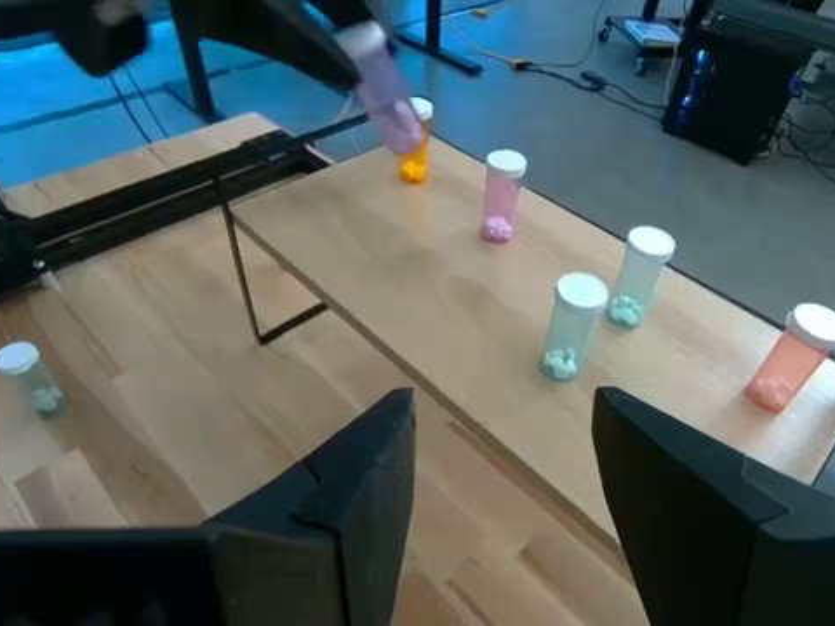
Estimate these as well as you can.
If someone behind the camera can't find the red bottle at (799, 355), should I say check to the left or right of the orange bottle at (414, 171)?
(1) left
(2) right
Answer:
2
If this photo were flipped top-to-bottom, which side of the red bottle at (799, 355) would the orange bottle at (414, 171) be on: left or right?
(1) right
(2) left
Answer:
2
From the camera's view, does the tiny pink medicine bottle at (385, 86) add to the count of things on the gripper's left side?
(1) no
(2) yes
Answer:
2
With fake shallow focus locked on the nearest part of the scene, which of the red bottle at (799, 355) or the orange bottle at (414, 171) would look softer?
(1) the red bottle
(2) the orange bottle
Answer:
2
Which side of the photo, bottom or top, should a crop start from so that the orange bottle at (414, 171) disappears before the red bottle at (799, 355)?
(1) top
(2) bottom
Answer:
1
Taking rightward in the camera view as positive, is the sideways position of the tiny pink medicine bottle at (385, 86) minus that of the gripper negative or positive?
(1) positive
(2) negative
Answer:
2
